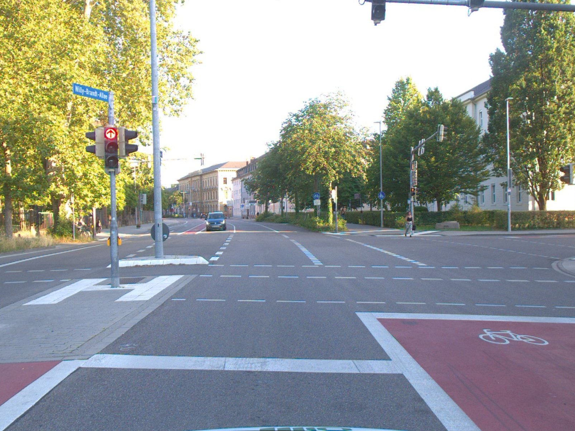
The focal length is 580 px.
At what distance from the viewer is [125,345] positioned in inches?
257

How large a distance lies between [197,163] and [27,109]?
587 inches

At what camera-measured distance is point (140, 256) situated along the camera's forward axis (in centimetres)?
2144

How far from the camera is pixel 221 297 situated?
1032 centimetres

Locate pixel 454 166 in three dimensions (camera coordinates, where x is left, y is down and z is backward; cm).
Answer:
(-1322, -368, -4635)

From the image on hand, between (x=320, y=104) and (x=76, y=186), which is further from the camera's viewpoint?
(x=320, y=104)

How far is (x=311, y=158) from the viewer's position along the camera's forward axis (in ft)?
143

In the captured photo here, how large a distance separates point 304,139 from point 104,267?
1122 inches

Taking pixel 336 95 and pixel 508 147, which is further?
pixel 336 95

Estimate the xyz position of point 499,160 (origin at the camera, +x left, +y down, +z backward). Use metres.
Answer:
(-16.24, -4.06, -44.86)

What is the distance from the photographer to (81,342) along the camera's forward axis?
6.74 m

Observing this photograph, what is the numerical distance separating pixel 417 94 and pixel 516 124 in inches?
605

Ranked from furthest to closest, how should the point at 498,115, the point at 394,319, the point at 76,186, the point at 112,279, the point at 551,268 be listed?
the point at 498,115 → the point at 76,186 → the point at 551,268 → the point at 112,279 → the point at 394,319

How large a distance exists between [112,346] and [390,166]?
143 ft

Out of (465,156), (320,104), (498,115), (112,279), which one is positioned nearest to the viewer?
(112,279)

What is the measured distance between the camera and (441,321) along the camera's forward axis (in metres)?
8.32

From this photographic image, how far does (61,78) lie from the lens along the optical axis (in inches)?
1150

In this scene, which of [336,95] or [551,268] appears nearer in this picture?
[551,268]

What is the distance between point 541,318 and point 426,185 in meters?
40.1

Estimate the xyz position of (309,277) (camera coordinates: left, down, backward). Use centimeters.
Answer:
(-53, 143, -1403)

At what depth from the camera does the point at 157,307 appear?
918 cm

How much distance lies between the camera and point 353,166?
5355 cm

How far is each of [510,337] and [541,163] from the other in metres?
41.1
